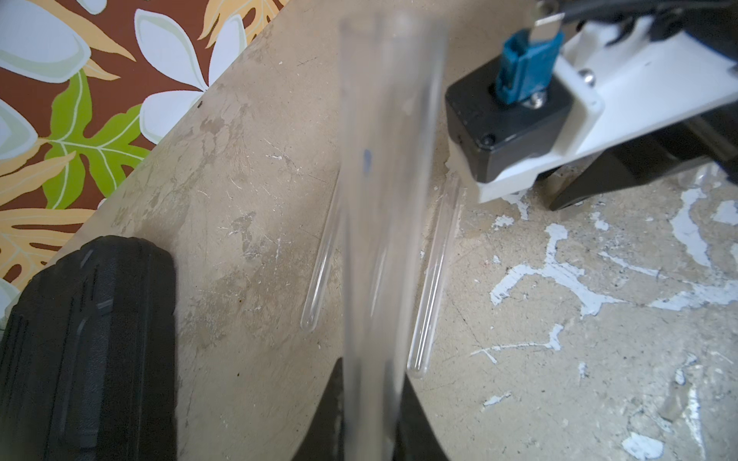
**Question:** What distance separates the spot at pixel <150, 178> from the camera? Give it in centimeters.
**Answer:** 37.5 cm

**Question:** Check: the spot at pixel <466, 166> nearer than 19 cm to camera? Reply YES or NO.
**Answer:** YES

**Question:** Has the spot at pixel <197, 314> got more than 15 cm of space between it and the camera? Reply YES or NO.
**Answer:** YES

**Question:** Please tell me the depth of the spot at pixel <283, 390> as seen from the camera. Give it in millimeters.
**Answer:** 211 mm

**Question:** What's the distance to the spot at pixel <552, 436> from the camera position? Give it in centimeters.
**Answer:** 15.2 cm

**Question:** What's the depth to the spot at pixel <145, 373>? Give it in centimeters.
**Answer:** 21.8 cm

